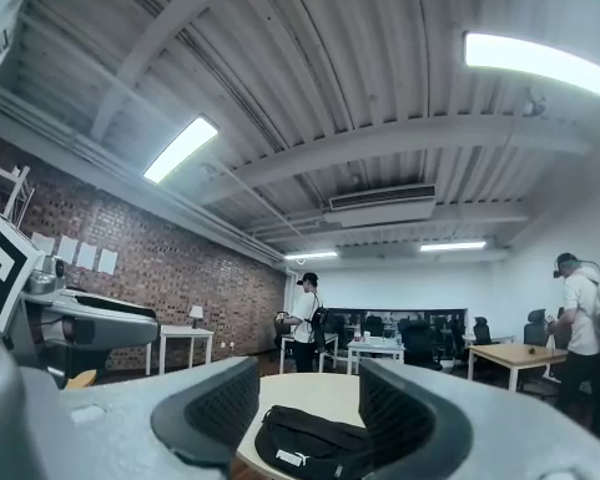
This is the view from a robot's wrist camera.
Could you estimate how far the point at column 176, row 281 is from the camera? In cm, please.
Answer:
271.9
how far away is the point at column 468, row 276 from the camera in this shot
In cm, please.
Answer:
343.1
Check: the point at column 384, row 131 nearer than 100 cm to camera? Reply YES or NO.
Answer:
NO
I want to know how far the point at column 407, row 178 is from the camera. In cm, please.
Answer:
237.2
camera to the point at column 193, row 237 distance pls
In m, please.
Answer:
3.144
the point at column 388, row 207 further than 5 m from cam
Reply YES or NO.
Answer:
NO
